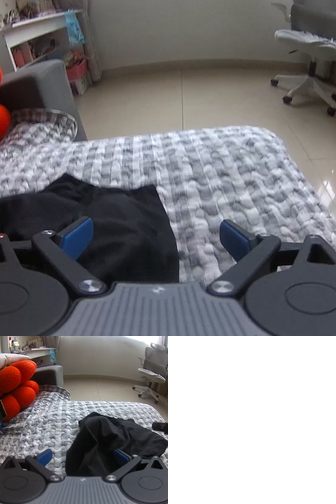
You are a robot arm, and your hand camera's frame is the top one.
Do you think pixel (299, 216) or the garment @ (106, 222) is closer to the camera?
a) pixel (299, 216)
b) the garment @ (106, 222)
b)
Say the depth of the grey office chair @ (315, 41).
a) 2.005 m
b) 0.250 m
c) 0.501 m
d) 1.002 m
d)
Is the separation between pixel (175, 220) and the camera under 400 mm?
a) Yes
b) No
a)
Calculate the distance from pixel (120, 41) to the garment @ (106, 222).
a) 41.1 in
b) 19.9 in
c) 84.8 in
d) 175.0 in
c)
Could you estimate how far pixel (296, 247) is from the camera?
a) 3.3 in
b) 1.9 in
a)
